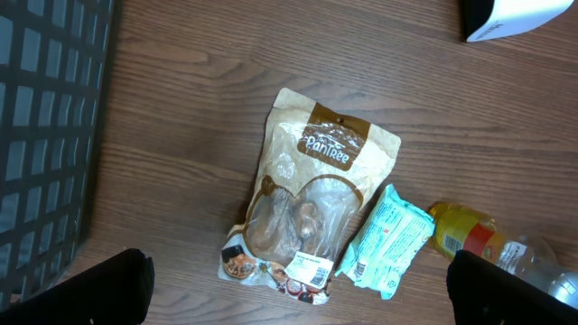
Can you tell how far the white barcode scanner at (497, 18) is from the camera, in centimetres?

29.3

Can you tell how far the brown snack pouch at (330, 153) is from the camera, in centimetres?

33.2

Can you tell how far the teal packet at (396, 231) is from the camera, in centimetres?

33.6

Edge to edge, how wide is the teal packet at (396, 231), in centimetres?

7.1

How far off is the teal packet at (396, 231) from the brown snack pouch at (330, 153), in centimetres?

11.8

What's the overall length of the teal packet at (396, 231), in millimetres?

115

